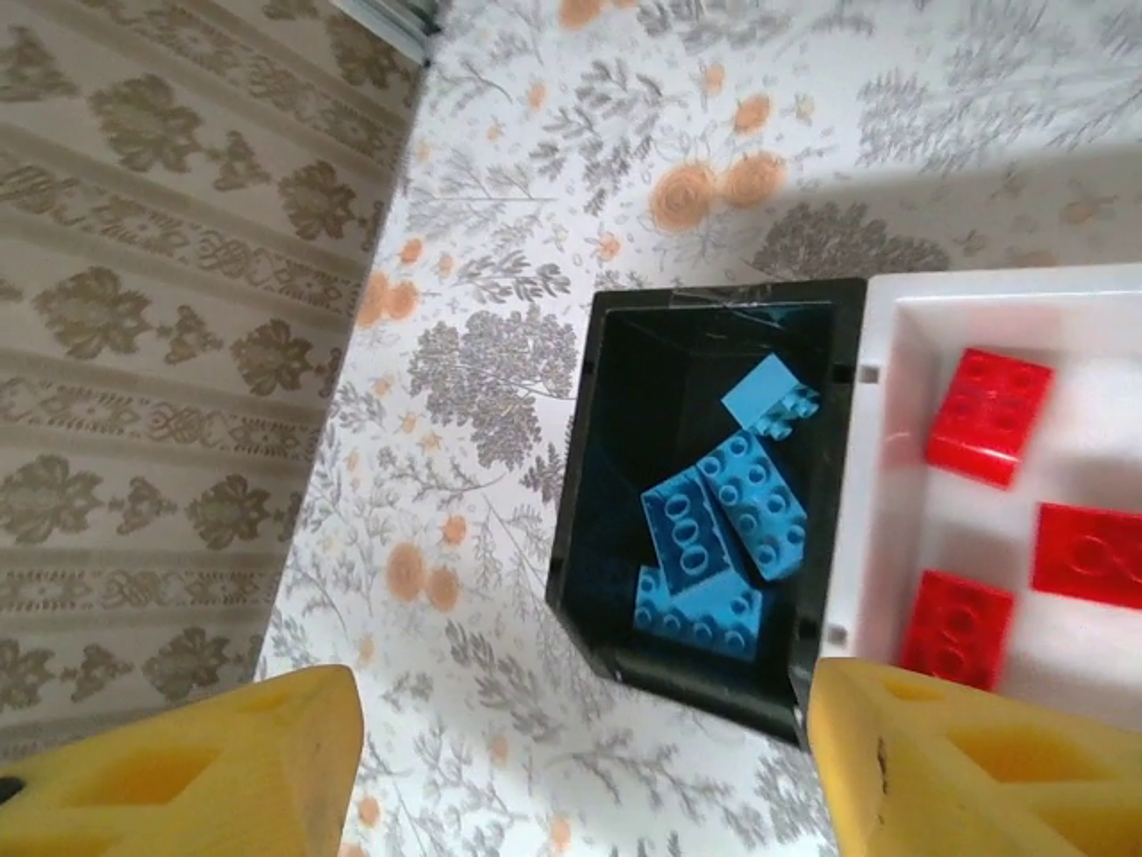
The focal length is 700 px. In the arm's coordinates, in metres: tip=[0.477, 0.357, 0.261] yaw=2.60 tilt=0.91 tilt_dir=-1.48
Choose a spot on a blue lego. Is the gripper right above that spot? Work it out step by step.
Blue lego: pixel (716, 616)
Spot straight below the gripper: (934, 631)
Error right in the image ≈ -0.092 m
Error up in the image ≈ 0.007 m
Image right, in the arm's axes = (cos(yaw), sin(yaw)) = (cos(2.60), sin(2.60)) = (-0.857, 0.516)
Image up, in the arm's axes = (-sin(yaw), cos(yaw)) = (-0.516, -0.857)
Move = error right × image right + error up × image up = -0.092 × (-0.857, 0.516) + 0.007 × (-0.516, -0.857) = (0.075, -0.053) m
New position = tip + move = (0.477, 0.357) + (0.075, -0.053) = (0.552, 0.304) m
Length of the move = √(0.075² + (-0.053)²) = 0.092 m
Lined up (within 0.02 m)? 0.092 ≥ 0.02, so no
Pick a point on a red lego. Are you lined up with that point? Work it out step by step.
Red lego: pixel (996, 393)
Spot straight below the gripper: (934, 631)
Error right in the image ≈ 0.033 m
Error up in the image ≈ 0.087 m
Image right, in the arm's axes = (cos(yaw), sin(yaw)) = (cos(2.60), sin(2.60)) = (-0.857, 0.516)
Image up, in the arm's axes = (-sin(yaw), cos(yaw)) = (-0.516, -0.857)
Move = error right × image right + error up × image up = 0.033 × (-0.857, 0.516) + 0.087 × (-0.516, -0.857) = (-0.073, -0.058) m
New position = tip + move = (0.477, 0.357) + (-0.073, -0.058) = (0.404, 0.299) m
Length of the move = √((-0.073)² + (-0.058)²) = 0.093 m
Lined up (within 0.02 m)? 0.093 ≥ 0.02, so no
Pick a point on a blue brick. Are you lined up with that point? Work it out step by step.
Blue brick: pixel (762, 509)
Spot straight below the gripper: (934, 631)
Error right in the image ≈ -0.064 m
Error up in the image ≈ 0.052 m
Image right, in the arm's axes = (cos(yaw), sin(yaw)) = (cos(2.60), sin(2.60)) = (-0.857, 0.516)
Image up, in the arm's axes = (-sin(yaw), cos(yaw)) = (-0.516, -0.857)
Move = error right × image right + error up × image up = -0.064 × (-0.857, 0.516) + 0.052 × (-0.516, -0.857) = (0.028, -0.078) m
New position = tip + move = (0.477, 0.357) + (0.028, -0.078) = (0.505, 0.279) m
Length of the move = √(0.028² + (-0.078)²) = 0.083 m
Lined up (within 0.02 m)? 0.083 ≥ 0.02, so no
